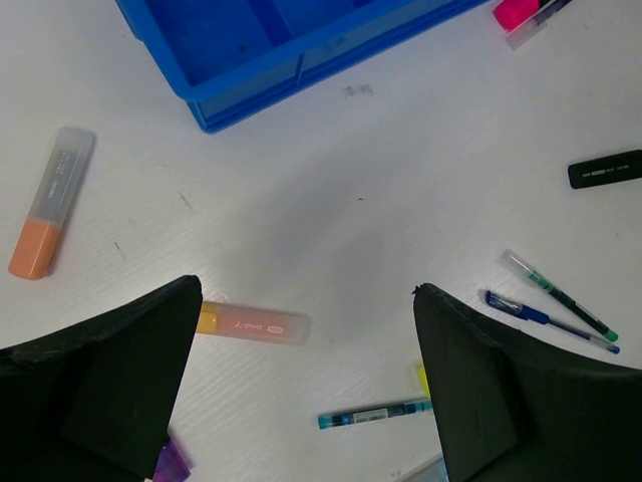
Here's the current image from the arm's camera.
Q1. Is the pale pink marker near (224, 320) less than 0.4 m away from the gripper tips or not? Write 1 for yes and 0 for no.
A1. 1

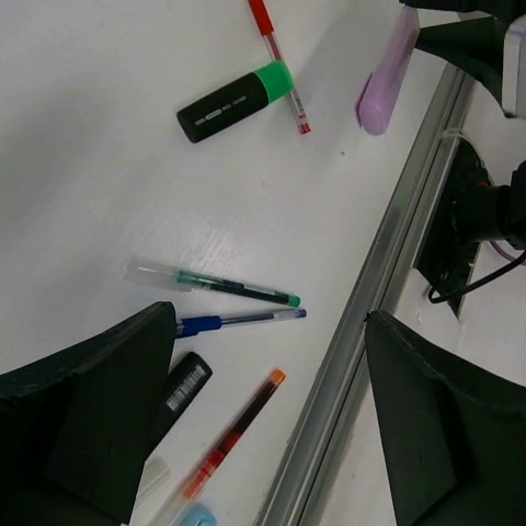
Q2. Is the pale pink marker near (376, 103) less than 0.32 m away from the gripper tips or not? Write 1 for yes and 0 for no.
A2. 1

